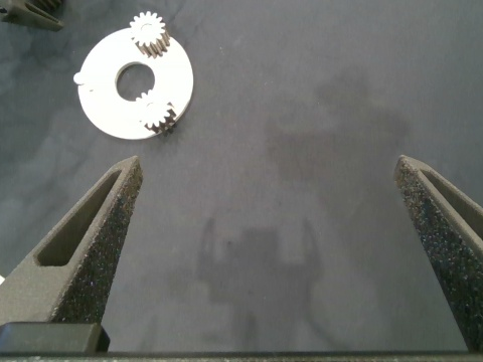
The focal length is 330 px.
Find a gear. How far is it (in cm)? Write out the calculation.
Position in the image: (151, 38)
Endpoints: (137, 44), (164, 24)
Span in the image = √((164 - 137)² + (44 - 24)²) = 34 px
True span ≈ 3.8 cm
Depth = focal length × true span / span in the image = 330 × 3.8 / 34 = 36.9 cm
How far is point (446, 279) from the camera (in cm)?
9.3
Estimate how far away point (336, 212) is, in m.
0.359
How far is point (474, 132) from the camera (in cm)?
35.9
